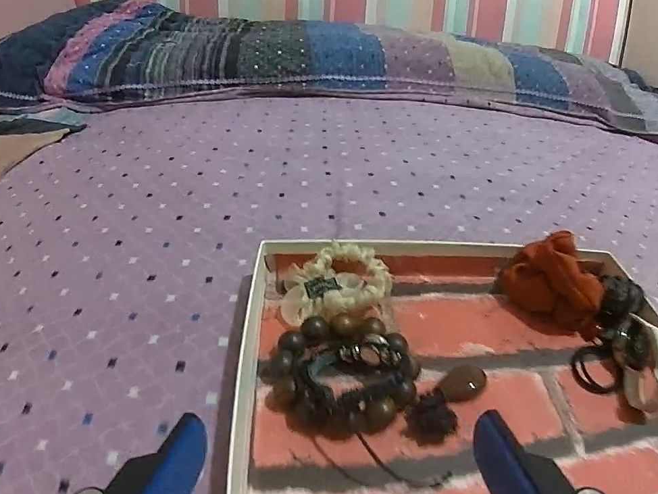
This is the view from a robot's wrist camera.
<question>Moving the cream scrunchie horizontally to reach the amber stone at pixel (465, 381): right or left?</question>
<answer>right</answer>
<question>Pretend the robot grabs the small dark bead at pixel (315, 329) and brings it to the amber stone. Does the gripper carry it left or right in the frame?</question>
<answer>right</answer>
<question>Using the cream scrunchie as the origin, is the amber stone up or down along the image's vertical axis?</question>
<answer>down</answer>
